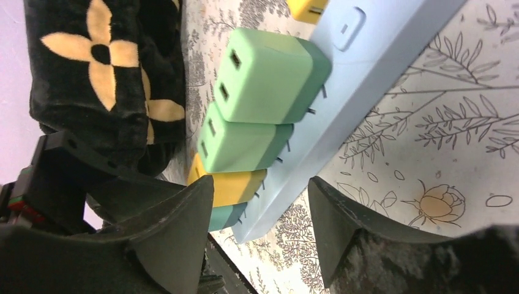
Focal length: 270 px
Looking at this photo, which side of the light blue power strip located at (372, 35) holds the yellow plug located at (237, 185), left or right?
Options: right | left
left

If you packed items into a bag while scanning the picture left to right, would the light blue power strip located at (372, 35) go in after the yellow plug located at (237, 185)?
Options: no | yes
yes

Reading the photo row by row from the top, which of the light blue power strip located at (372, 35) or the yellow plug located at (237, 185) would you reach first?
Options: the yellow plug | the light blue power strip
the light blue power strip

